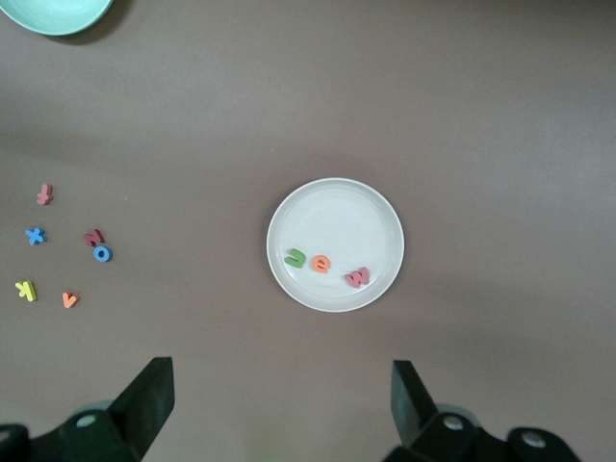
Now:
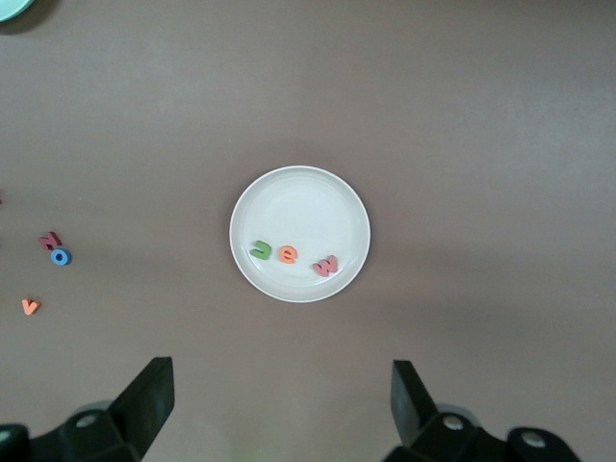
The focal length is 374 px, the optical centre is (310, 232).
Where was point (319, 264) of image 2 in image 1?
[351, 275]
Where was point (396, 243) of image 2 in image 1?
[428, 258]
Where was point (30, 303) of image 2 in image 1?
[70, 297]
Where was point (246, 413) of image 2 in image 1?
[269, 420]
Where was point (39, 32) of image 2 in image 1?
[104, 43]
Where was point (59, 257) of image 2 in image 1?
[101, 254]
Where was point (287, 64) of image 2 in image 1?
[332, 82]
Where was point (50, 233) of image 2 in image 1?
[95, 230]
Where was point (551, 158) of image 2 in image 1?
[588, 183]
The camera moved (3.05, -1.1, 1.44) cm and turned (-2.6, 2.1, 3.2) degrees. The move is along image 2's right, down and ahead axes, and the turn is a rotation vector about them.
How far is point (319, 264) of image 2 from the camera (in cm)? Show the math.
Match in image 1: (351, 275)
Lens distortion: small
With the camera's turn undone = (351, 275) rotated by (2.6, -2.1, -3.2) degrees = (339, 256)
Shift in x = 339 - 319 = 20 px
Pixels from centre = 339 - 310 = 29 px
Depth = (focal length · move right - pixels from centre · move ahead) / shift = (374 · 3.05 - 29 · 1.44) / 20 = (1140.7 - 41.76) / 20 = 1098.94 / 20 = 54.9 cm
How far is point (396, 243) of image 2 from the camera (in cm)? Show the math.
Match in image 1: (428, 258)
Lens distortion: small
With the camera's turn undone = (428, 258) rotated by (2.6, -2.1, -3.2) degrees = (414, 235)
Shift in x = 414 - 396 = 18 px
Pixels from centre = 414 - 310 = 104 px
Depth = (focal length · move right - pixels from centre · move ahead) / shift = (374 · 3.05 - 104 · 1.44) / 18 = (1140.7 - 149.76) / 18 = 990.94 / 18 = 55.1 cm
